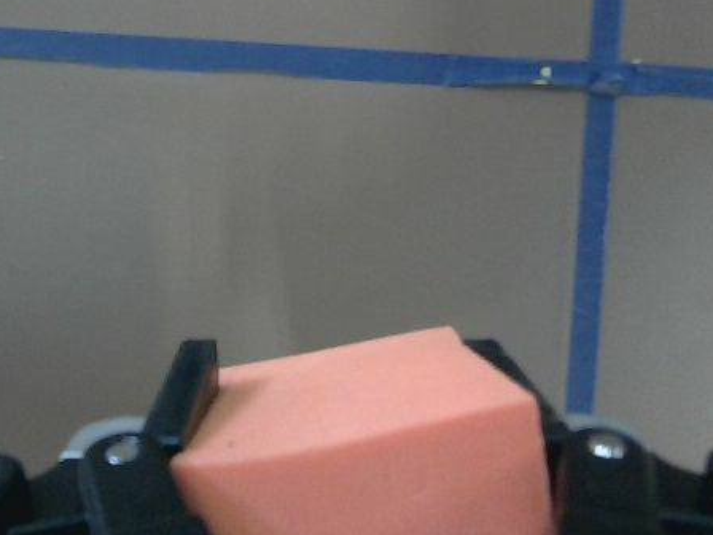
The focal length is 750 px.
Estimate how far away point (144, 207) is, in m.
0.226
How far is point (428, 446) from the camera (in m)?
0.113
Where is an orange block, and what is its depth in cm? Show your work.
Pixel: (381, 462)
Opposite edges: (175, 456), (543, 456)
Apparent span = 543 − 175 = 368 px
Actual span ≈ 5.3 cm
Depth = focal length × actual span / apparent span = 750 × 5.3 / 368 = 10.8 cm
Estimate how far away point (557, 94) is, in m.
0.235
